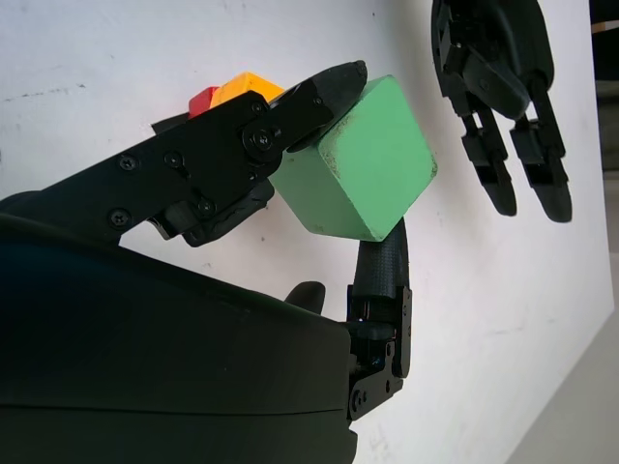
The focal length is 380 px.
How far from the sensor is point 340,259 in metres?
0.35

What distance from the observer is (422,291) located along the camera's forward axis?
1.391ft

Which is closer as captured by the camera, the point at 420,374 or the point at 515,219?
the point at 420,374

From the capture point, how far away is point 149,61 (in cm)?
24.3

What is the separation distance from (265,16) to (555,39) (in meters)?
0.46

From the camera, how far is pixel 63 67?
0.22 meters

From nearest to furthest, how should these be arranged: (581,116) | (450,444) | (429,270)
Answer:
1. (429,270)
2. (450,444)
3. (581,116)

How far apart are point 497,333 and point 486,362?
0.04m

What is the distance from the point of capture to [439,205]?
42.1 centimetres

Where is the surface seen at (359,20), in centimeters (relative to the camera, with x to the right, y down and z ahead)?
(3.6, -18.6, 33.2)

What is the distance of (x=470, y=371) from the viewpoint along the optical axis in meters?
0.50

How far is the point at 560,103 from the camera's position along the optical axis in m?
0.56

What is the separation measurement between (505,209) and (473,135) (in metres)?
0.08

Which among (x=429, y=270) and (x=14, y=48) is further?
(x=429, y=270)

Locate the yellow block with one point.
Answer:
[244, 89]

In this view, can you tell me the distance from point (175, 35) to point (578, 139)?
625 mm

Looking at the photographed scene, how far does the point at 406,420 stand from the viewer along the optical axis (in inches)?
17.04

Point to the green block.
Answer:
[356,171]

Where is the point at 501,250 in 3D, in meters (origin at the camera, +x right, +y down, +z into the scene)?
(0.246, 0.024, 0.507)
